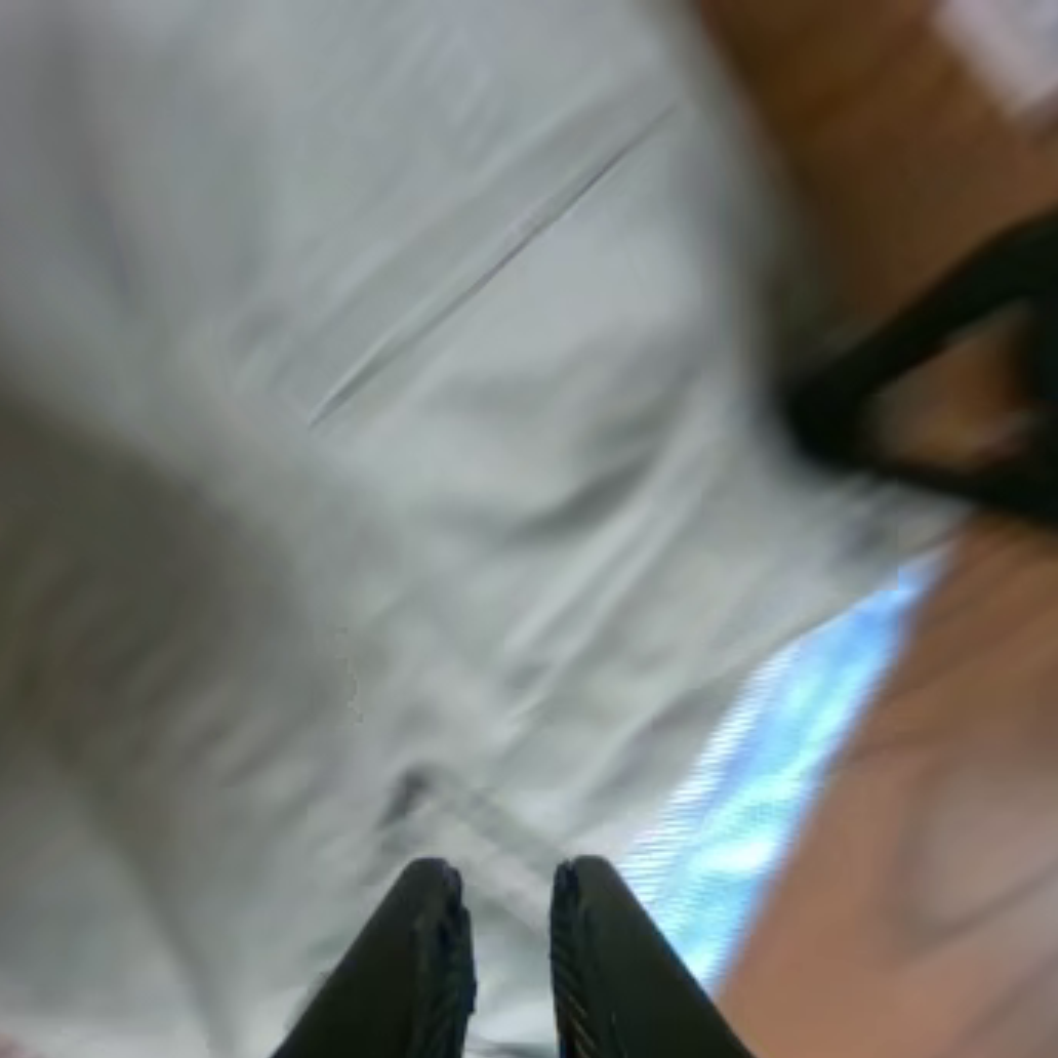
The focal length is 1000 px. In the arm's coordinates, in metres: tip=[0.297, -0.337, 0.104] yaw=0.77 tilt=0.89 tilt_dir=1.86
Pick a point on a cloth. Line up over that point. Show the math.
Cloth: pixel (167, 502)
Going straight down, the gripper lands at: (211, 886)
Offset right in the picture ~ -0.016 m
Offset up in the picture ~ 0.073 m
Picture right, in the arm's axes = (cos(yaw), sin(yaw)) = (cos(0.77), sin(0.77)) = (0.718, 0.696)
Picture up, in the arm's axes = (-sin(yaw), cos(yaw)) = (-0.696, 0.718)
Move = offset right * picture right + offset up * picture up = -0.016 * (0.718, 0.696) + 0.073 * (-0.696, 0.718) = (-0.062, 0.041) m
Goal = tip + move = (0.297, -0.337) + (-0.062, 0.041) = (0.235, -0.296) m
Distance to move = sqrt((-0.062)**2 + 0.041**2) = 0.074 m
Lined up to begin with (within 0.02 m)? 0.074 >= 0.02, so no
